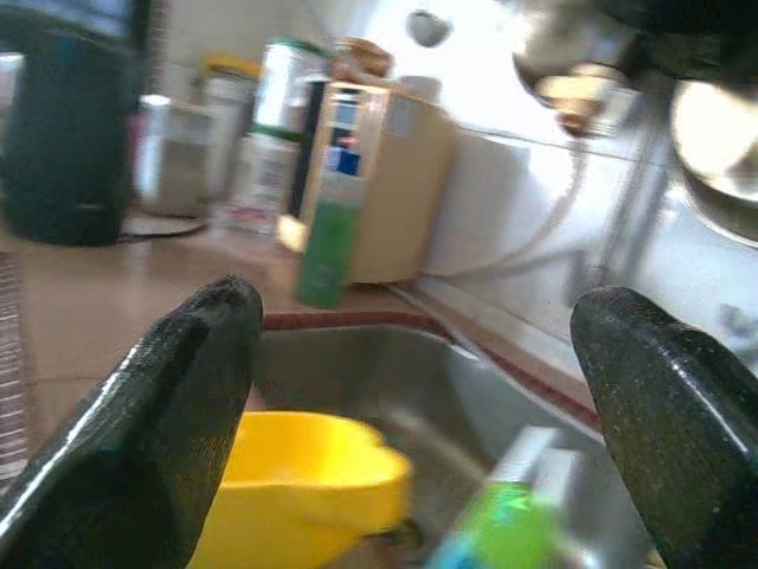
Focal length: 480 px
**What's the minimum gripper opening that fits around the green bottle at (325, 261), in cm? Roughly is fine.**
Measured across, the green bottle at (325, 261) comes to 5 cm.

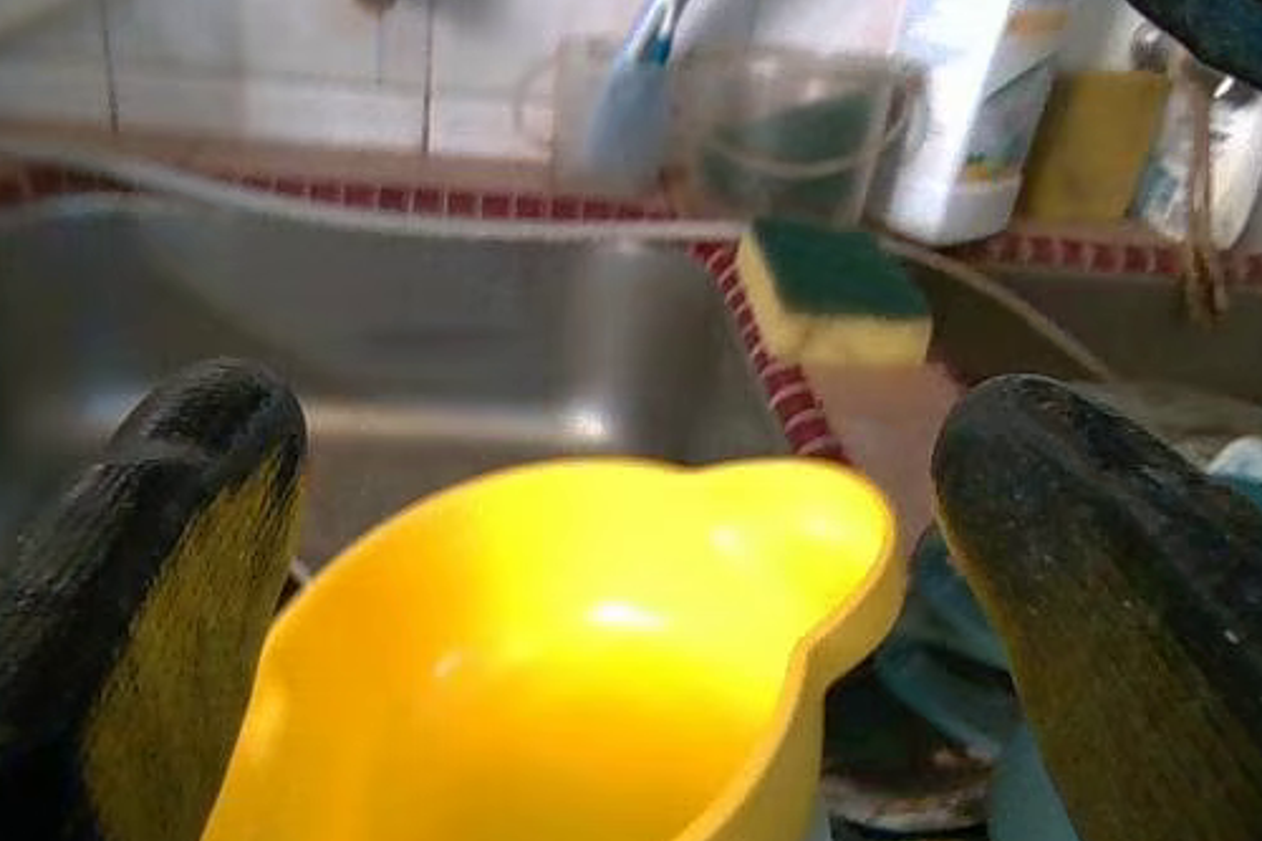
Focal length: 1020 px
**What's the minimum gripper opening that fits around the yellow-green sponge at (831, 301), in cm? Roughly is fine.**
Measured across, the yellow-green sponge at (831, 301) comes to 7 cm.

